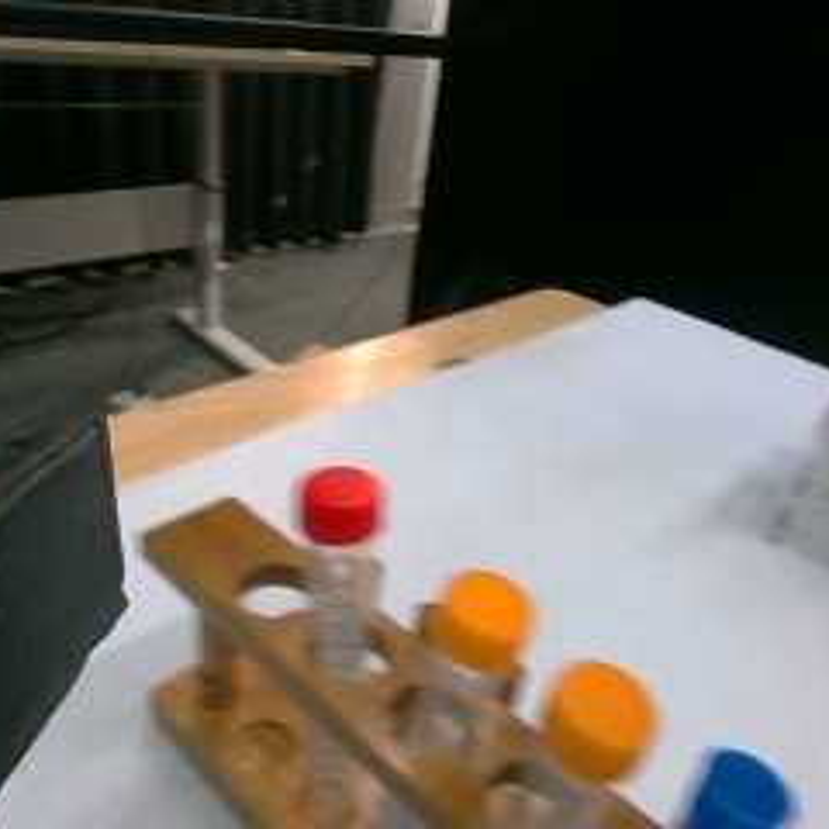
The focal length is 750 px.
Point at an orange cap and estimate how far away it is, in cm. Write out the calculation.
Pixel: (602, 720)
Opposite edges: (566, 770), (625, 676)
Size in pixels = √((625 − 566)² + (770 − 676)²) = 111 px
Actual size ≈ 2.1 cm
Distance from the camera = focal length × actual size / size in pixels = 750 × 2.1 / 111 = 14.2 cm
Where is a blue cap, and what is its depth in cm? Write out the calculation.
Pixel: (747, 796)
Opposite edges: (699, 789), (785, 789)
Size in pixels = 785 − 699 = 86 px
Actual size ≈ 1.6 cm
Distance from the camera = focal length × actual size / size in pixels = 750 × 1.6 / 86 = 14.0 cm
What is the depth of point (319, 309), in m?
2.221
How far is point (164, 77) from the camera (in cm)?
192.6
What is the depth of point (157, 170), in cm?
205.7
